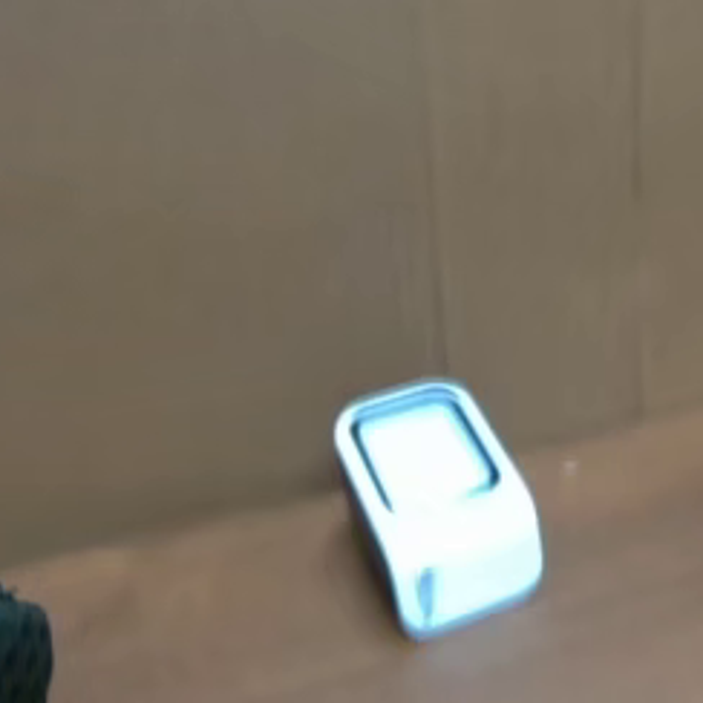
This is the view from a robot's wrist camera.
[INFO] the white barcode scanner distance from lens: 52.4 cm
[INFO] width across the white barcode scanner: 9.1 cm
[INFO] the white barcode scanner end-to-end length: 14.2 cm
